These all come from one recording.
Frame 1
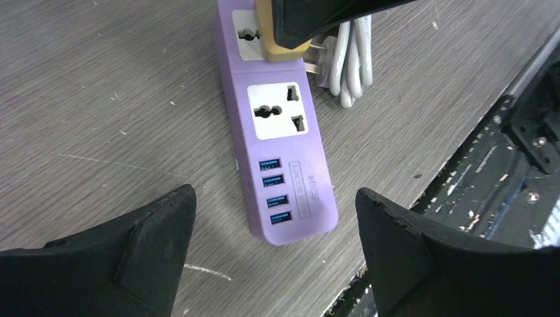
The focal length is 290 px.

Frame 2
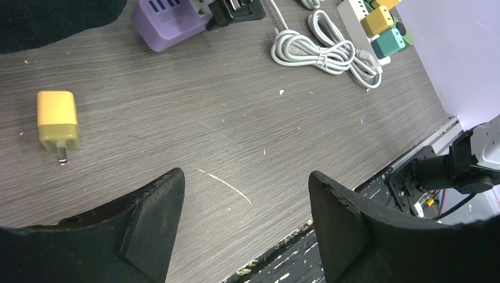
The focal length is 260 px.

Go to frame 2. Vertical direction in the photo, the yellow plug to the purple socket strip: up.
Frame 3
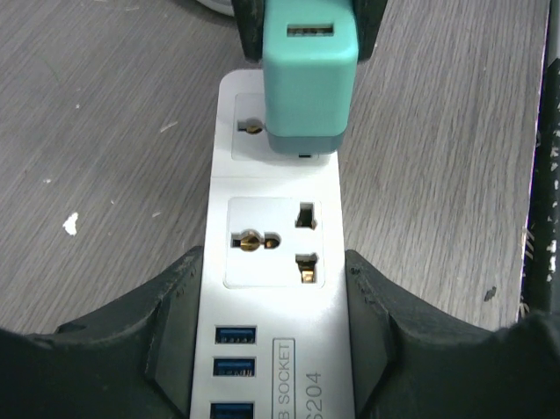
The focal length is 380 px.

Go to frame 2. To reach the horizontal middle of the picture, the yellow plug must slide right.
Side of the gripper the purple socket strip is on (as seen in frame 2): left
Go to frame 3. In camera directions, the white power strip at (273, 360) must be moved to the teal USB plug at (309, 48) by 0.4 in to the right, 3.5 in up and 0.7 in back.
